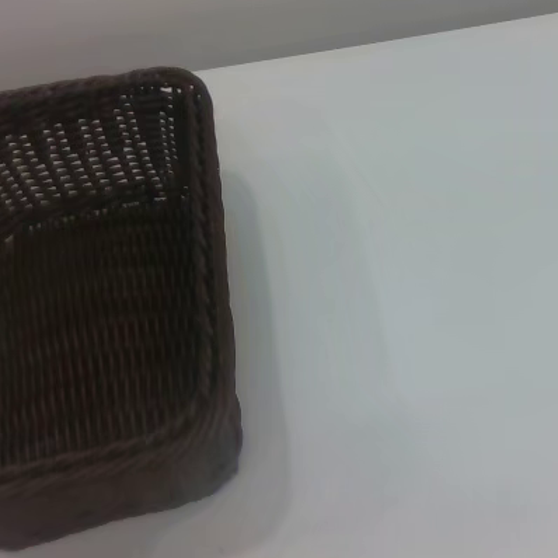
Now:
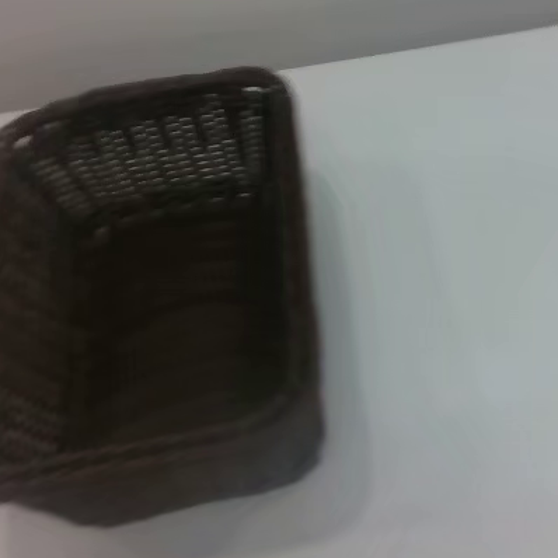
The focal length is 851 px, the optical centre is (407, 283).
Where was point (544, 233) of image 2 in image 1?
[465, 232]
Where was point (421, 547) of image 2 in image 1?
[342, 554]
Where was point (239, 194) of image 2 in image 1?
[154, 198]
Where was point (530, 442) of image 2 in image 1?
[452, 443]
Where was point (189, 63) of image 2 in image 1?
[103, 64]
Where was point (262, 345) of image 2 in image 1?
[179, 354]
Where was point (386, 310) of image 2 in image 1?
[306, 314]
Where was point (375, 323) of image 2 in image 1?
[295, 327]
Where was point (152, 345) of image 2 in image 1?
[62, 357]
